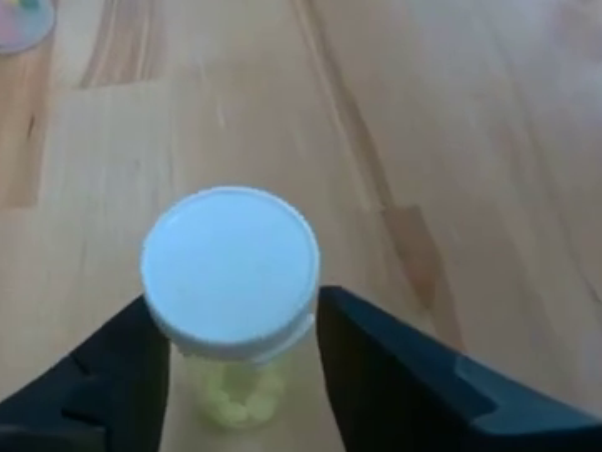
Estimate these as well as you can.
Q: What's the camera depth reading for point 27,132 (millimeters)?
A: Roughly 168 mm
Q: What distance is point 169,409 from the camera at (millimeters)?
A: Roughly 124 mm
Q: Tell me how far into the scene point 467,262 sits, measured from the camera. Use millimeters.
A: Roughly 152 mm
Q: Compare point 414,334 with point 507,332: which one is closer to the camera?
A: Point 414,334
